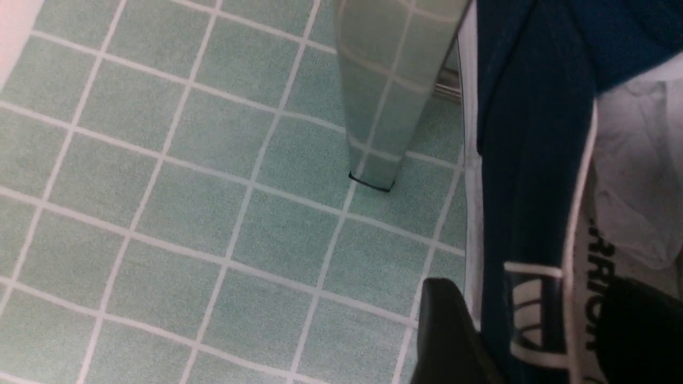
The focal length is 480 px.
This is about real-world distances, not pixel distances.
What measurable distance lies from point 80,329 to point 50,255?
0.127 feet

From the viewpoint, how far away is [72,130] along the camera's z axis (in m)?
0.243

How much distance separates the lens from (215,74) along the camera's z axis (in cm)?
24.7

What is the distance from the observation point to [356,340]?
23.0 cm

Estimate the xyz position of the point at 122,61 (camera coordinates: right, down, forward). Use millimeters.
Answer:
(-113, -70, 248)

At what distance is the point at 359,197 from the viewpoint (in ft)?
0.783

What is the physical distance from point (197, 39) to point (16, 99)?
9.6 cm

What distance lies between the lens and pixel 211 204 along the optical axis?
0.238 m

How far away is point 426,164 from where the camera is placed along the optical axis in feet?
0.789

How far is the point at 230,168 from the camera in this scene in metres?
0.240

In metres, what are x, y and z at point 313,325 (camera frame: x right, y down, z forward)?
(-0.015, 0.061, 0.231)

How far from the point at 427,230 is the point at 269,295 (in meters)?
0.083

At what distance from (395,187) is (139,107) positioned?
0.136 meters

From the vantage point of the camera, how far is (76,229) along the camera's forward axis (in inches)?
9.32

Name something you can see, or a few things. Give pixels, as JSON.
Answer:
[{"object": "shelf leg", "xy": [383, 106]}]
